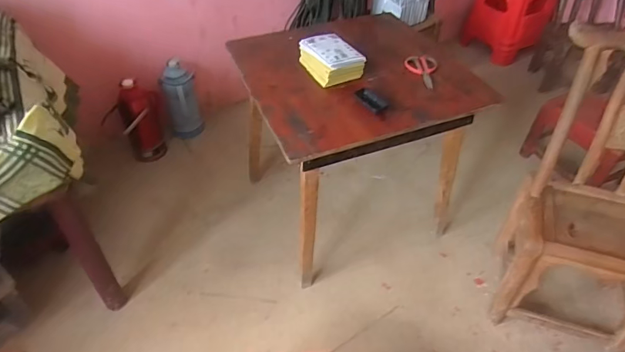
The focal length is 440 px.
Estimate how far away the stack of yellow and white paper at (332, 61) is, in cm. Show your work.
Opposite edges: (298, 60), (366, 61)
Physical size parallel to the image plane: about 21.6 cm
Apparent size = sqrt((366 - 298)^2 + (61 - 60)^2) = 68 px
Depth = focal length * physical size / apparent size = 440 * 21.6 / 68 = 139.8 cm
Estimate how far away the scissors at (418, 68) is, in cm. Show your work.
Opposite edges: (404, 59), (433, 87)
Physical size parallel to the image plane: about 12.5 cm
Apparent size = sqrt((433 - 404)^2 + (87 - 59)^2) = 40 px
Depth = focal length * physical size / apparent size = 440 * 12.5 / 40 = 137.5 cm
